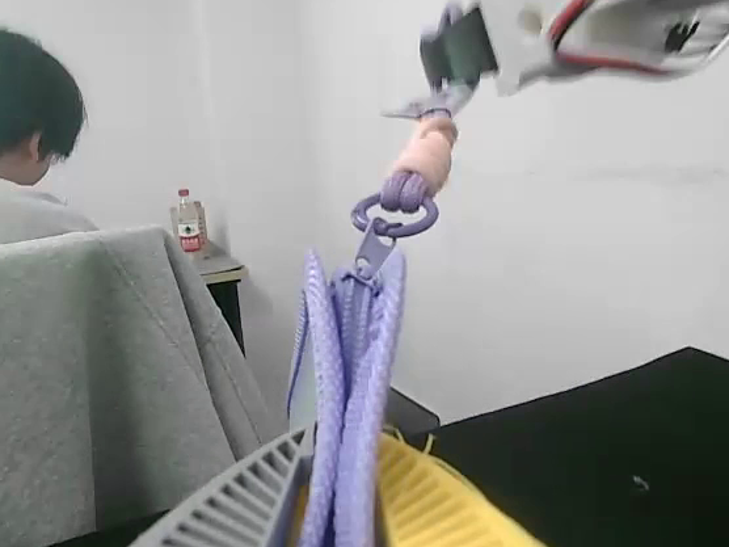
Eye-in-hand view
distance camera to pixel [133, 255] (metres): 0.555
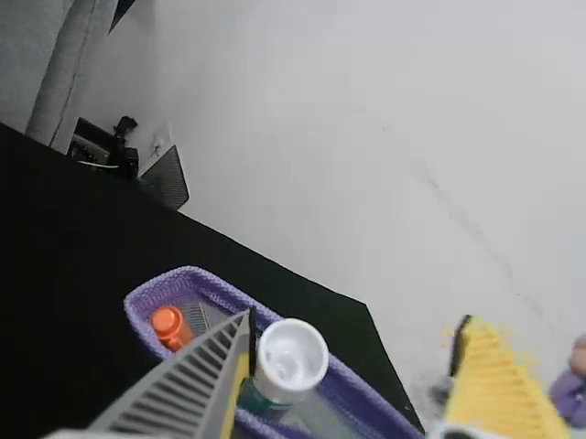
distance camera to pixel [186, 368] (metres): 0.097
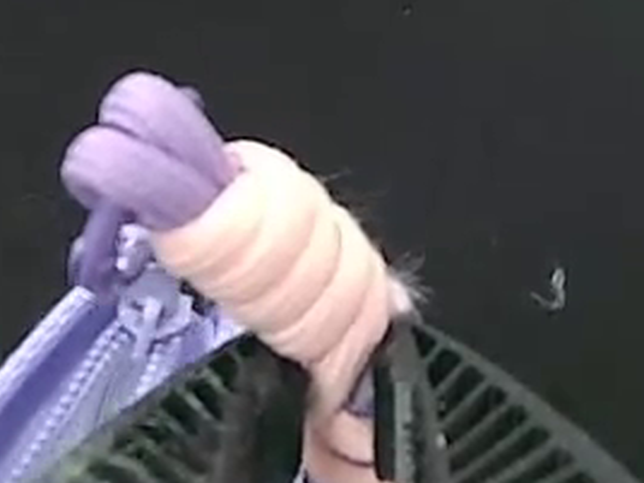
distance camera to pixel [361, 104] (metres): 0.434
